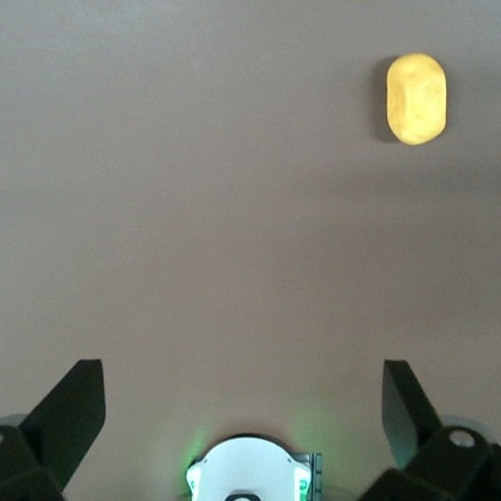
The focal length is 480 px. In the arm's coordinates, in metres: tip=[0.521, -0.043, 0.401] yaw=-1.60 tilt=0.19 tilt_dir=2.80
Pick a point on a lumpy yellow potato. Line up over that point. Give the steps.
Lumpy yellow potato: pixel (414, 76)
Where the gripper would land: (284, 175)
Offset right in the image ≈ 0.128 m
Offset up in the image ≈ 0.107 m
Image right, in the arm's axes = (cos(yaw), sin(yaw)) = (cos(-1.60), sin(-1.60)) = (-0.029, -1.000)
Image up, in the arm's axes = (-sin(yaw), cos(yaw)) = (1.000, -0.029)
Move = offset right × image right + offset up × image up = 0.128 × (-0.029, -1.000) + 0.107 × (1.000, -0.029) = (0.103, -0.131) m
New position = tip + move = (0.521, -0.043) + (0.103, -0.131) = (0.624, -0.174) m
Distance to move = √(0.103² + (-0.131)²) = 0.167 m
Lined up before the move (within 0.02 m)? 0.167 ≥ 0.02, so no
